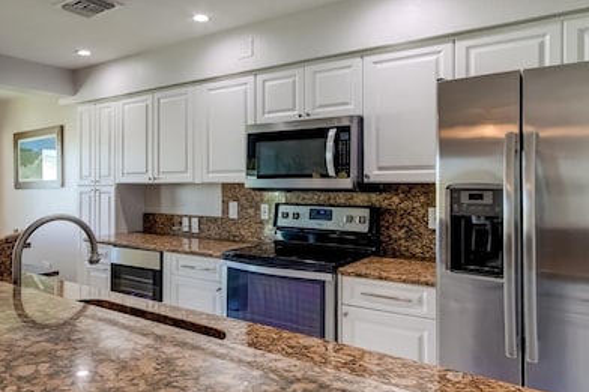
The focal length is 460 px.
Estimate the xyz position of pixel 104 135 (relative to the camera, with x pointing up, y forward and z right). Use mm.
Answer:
(559, 4082, -1770)

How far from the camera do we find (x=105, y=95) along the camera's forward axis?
397 cm

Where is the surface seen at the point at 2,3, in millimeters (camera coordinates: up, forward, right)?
(1172, 2569, -1784)

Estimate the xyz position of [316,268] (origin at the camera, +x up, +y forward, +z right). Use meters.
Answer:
(-0.39, 2.56, 0.11)

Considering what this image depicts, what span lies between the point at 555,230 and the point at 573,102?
46cm

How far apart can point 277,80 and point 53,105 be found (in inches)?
123

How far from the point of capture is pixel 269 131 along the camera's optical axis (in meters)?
3.00

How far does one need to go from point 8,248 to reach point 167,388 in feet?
7.01

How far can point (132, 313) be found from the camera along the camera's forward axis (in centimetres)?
140

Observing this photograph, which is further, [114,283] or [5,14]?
[114,283]

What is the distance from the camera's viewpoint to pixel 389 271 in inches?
98.7

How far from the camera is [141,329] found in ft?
3.13

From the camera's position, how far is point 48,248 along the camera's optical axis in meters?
4.84

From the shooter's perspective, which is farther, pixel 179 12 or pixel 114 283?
pixel 114 283

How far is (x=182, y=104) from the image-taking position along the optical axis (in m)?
3.53

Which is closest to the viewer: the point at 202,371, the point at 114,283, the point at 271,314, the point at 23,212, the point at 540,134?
the point at 202,371

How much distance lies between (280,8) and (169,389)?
8.59 feet

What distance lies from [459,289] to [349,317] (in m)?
0.71

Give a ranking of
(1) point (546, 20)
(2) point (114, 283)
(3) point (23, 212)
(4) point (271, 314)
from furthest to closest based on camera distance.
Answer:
1. (3) point (23, 212)
2. (2) point (114, 283)
3. (4) point (271, 314)
4. (1) point (546, 20)

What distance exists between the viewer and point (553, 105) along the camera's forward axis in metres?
1.75

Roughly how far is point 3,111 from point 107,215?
8.83 feet

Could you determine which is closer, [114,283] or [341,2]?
[341,2]

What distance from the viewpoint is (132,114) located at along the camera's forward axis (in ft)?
12.6
